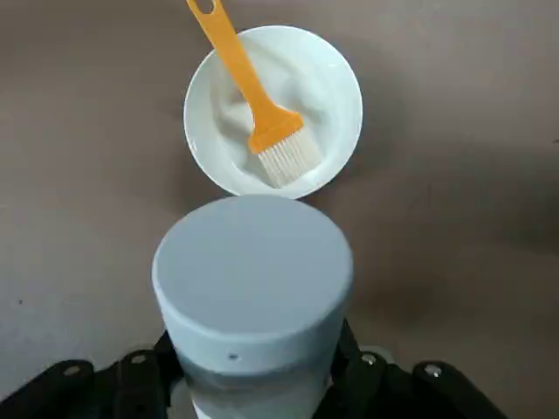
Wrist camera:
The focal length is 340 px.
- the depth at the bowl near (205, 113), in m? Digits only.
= 0.236
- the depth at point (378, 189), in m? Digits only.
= 0.262
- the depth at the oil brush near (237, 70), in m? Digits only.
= 0.227
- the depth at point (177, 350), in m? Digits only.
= 0.099
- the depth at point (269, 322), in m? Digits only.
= 0.082
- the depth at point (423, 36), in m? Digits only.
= 0.264
